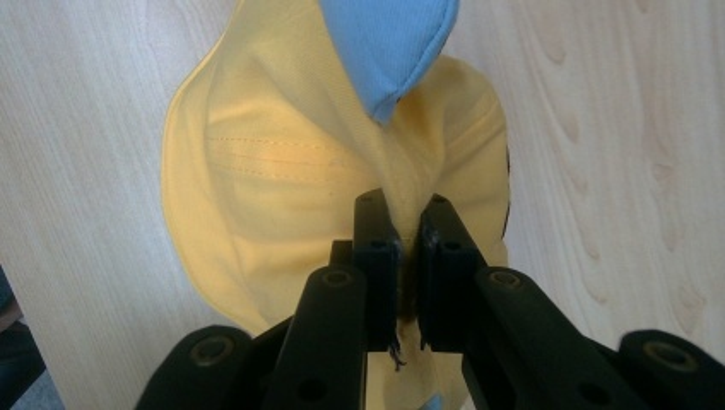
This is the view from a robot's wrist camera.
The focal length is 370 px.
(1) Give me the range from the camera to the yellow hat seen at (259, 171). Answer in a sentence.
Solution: The yellow hat seen at (259, 171) appears at a camera distance of 4.5 in.
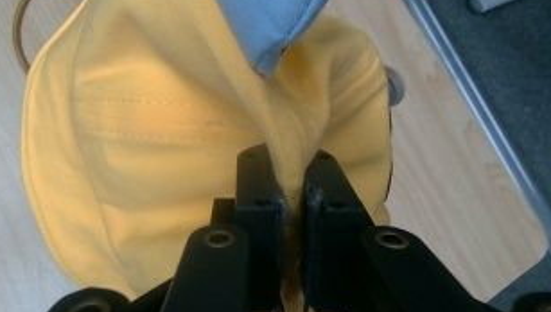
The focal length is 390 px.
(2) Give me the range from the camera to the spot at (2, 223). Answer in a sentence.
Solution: The spot at (2, 223) appears at a camera distance of 12.3 in.
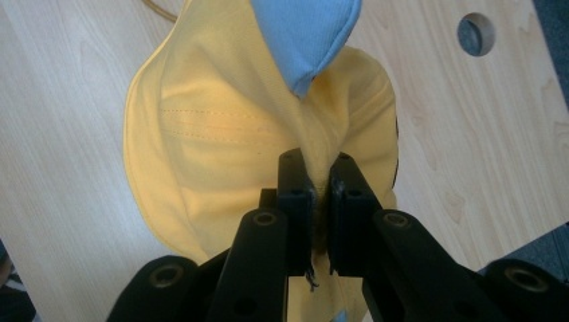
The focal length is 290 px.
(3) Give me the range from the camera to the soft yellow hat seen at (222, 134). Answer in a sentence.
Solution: The soft yellow hat seen at (222, 134) appears at a camera distance of 4.4 in.
